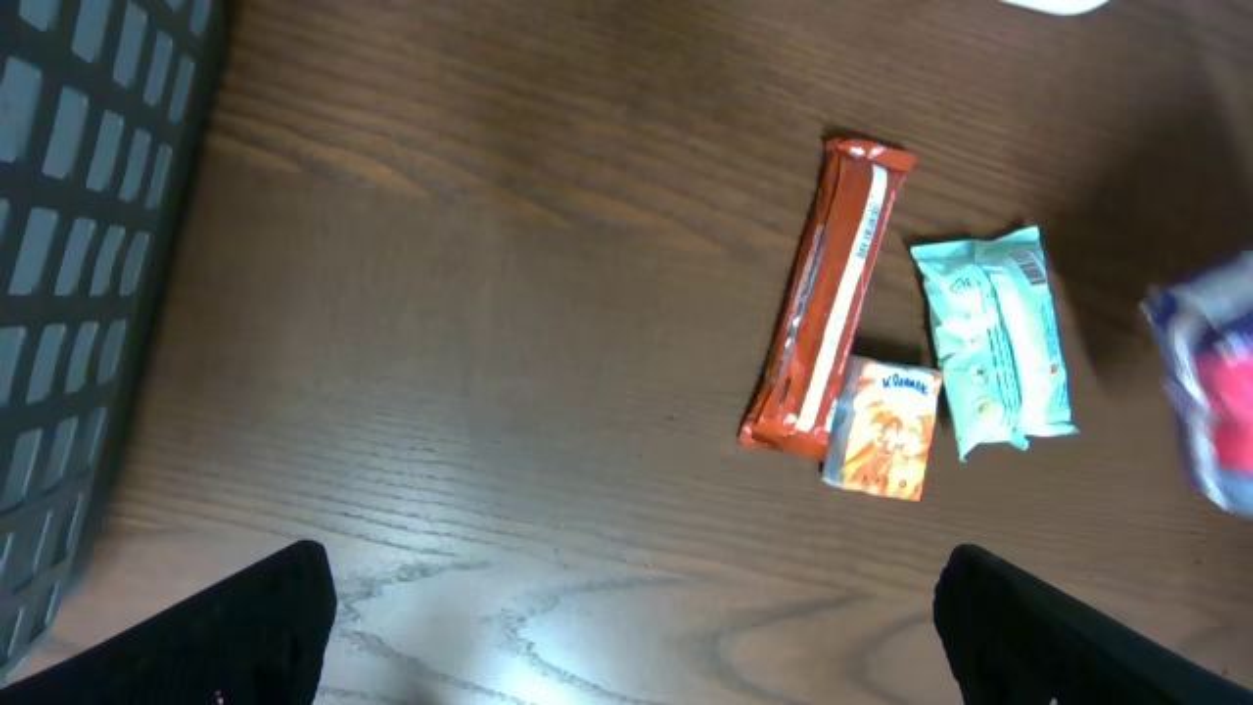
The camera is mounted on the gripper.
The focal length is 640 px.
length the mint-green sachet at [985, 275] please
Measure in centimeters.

It measures roughly 11.6 centimeters.

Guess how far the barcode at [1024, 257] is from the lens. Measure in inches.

Its depth is about 13.3 inches.

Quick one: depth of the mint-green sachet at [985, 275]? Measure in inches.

It's roughly 13.5 inches from the lens.

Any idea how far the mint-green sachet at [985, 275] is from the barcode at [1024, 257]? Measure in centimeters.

The distance is about 2.1 centimeters.

